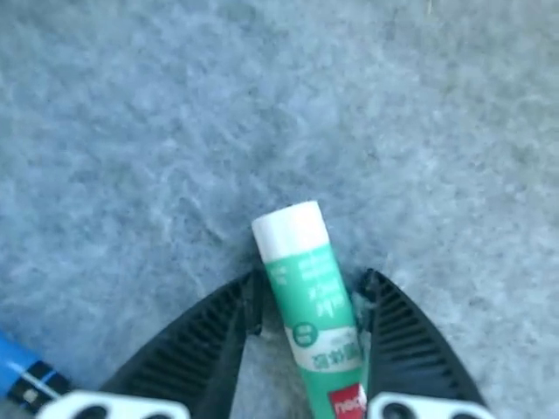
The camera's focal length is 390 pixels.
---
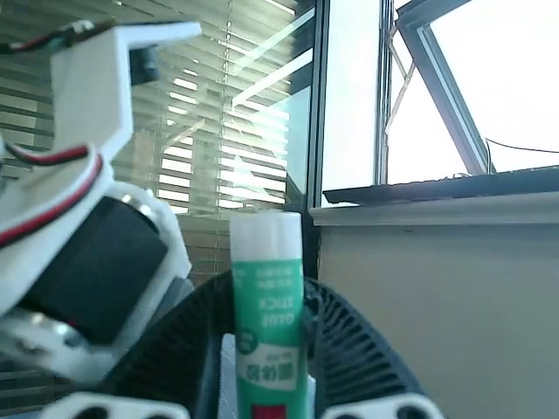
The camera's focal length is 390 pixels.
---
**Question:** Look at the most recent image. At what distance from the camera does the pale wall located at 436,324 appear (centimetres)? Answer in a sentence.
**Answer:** The range from the camera to the pale wall located at 436,324 is 50.9 centimetres.

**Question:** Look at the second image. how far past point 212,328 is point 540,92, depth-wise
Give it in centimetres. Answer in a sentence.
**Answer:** Behind point 212,328, at a greater camera distance, sits point 540,92, by 73.7 centimetres.

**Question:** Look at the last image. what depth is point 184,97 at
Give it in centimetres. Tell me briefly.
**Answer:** The z-distance from the camera to point 184,97 is 67.2 centimetres.

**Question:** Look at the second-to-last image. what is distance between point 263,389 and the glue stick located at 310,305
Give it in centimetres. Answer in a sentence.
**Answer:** A straight line from point 263,389 to the glue stick located at 310,305 would be 3.1 centimetres long.

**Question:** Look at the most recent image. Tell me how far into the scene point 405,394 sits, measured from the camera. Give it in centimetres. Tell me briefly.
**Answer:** Point 405,394 has a depth from the camera of 7.9 centimetres.

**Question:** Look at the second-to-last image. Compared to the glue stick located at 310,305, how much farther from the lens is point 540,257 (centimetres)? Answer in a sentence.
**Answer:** Taking the glue stick located at 310,305 as the reference, point 540,257 is farther away by 2.1 centimetres.

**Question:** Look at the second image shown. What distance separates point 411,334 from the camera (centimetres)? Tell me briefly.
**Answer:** From the lens, point 411,334 is about 54.1 centimetres away.

